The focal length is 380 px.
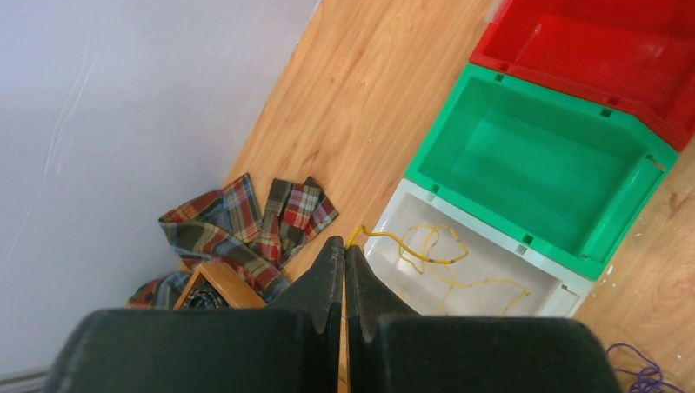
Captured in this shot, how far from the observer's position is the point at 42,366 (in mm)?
543

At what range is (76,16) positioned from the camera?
37.0 cm

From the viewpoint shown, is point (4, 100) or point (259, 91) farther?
point (259, 91)

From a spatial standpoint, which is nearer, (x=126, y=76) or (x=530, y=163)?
(x=530, y=163)

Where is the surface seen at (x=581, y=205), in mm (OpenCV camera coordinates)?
(218, 9, 348)

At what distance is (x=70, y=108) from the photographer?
406 mm

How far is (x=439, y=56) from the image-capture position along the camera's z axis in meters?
0.450

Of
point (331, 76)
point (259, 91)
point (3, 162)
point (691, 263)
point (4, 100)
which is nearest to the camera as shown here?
point (691, 263)

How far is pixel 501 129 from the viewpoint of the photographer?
39.6 centimetres

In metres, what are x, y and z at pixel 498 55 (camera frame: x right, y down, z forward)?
(0.147, -0.138, 0.366)

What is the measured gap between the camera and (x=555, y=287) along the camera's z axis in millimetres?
316

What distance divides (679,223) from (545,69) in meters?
0.184

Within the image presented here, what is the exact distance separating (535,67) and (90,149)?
0.510 m

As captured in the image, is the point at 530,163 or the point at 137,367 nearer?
the point at 137,367

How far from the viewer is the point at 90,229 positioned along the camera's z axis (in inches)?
19.34

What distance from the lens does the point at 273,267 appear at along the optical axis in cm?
50.5

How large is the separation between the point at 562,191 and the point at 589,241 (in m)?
0.068

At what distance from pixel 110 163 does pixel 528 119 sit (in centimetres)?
48.7

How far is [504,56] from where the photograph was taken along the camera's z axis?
376 mm

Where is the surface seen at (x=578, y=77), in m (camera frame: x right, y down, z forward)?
(0.226, -0.116, 0.367)

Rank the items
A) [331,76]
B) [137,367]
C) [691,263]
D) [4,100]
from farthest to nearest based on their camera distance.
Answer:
[331,76]
[4,100]
[691,263]
[137,367]

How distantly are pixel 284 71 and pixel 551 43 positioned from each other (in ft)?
1.196

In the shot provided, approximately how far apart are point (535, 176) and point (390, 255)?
16.9cm
